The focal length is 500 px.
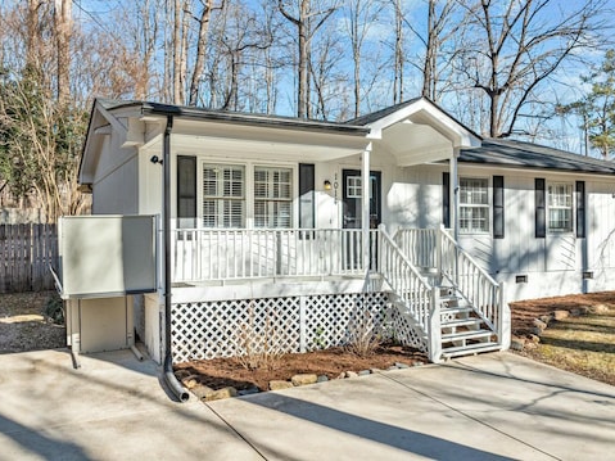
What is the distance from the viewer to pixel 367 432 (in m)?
4.51

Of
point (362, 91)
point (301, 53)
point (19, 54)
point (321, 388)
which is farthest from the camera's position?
point (362, 91)

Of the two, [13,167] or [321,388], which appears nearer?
[321,388]

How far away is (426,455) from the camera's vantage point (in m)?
4.01

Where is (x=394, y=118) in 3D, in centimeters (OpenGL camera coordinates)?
(139, 178, -783)

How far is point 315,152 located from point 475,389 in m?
4.41

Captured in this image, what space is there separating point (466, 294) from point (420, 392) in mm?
2969

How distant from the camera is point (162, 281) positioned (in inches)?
267

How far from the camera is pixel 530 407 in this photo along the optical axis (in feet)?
16.7

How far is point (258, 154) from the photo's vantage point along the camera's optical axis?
844 cm

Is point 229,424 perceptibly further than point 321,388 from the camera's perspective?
No

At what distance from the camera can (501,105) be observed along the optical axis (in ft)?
73.5

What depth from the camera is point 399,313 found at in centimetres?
778

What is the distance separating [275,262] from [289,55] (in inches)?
701

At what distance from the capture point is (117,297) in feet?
23.4

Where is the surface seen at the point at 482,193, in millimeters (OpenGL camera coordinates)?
(3819, 813, -10664)

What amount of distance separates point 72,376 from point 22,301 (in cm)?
649

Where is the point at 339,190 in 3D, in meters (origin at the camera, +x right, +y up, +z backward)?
(0.61, 0.75, -9.34)

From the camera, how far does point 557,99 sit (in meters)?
21.8

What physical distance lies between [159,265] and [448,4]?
19071mm

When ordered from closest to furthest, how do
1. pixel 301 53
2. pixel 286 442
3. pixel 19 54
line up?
pixel 286 442 → pixel 19 54 → pixel 301 53

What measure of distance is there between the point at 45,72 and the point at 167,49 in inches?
340

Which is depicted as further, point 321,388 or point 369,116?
point 369,116
